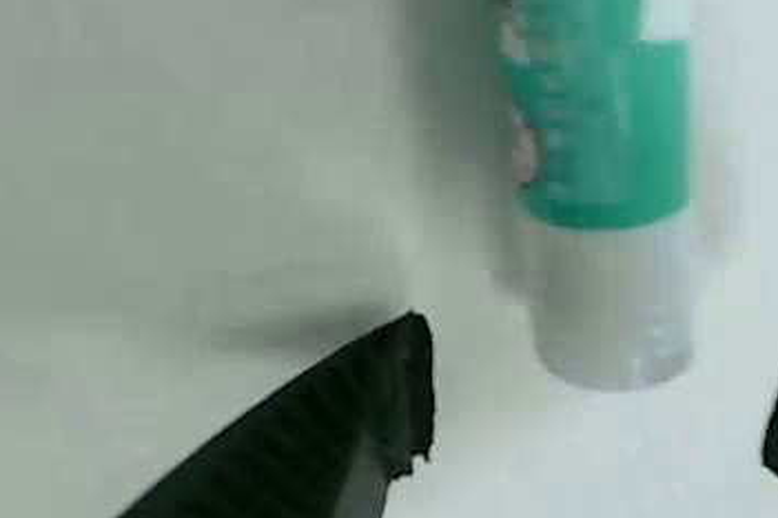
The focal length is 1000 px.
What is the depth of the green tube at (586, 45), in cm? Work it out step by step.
Actual span ~ 2.5 cm
Opposite edges: (496, 49), (687, 42)
Span in the image = sqrt((687 - 496)**2 + (49 - 42)**2) = 191 px
Depth = focal length * actual span / span in the image = 1000 * 2.5 / 191 = 13.1 cm
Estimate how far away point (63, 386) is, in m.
0.145
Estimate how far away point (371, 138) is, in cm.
14.1
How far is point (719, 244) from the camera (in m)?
0.163
